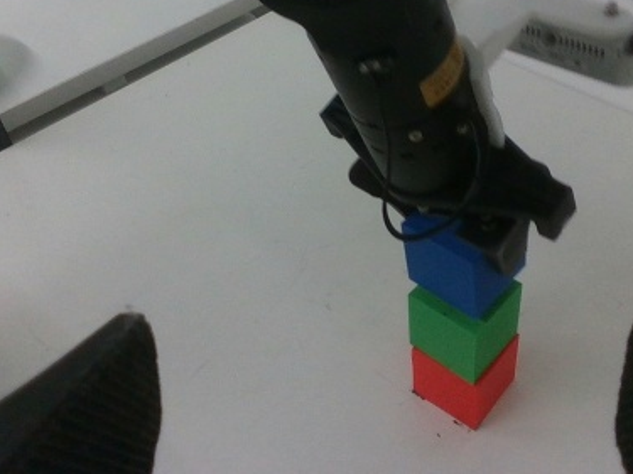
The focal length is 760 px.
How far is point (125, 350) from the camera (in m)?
0.103
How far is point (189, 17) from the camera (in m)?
0.930
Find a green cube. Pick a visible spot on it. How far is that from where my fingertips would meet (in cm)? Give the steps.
Where the fingertips would meet: pixel (383, 380), depth ≈ 11.9 cm
Green cube: pixel (461, 339), depth ≈ 44.9 cm
Ahead = object depth - fingertip depth = 44.9 - 11.9 = 33.0 cm
Right of the fingertips ≈ 6.6 cm
Down from the fingertips ≈ 6.5 cm
Straight-line distance = √(ahead² + right² + down²) = √(33.0² + 6.6² + 6.5²) = 34.3 cm
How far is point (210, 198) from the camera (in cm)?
68.9
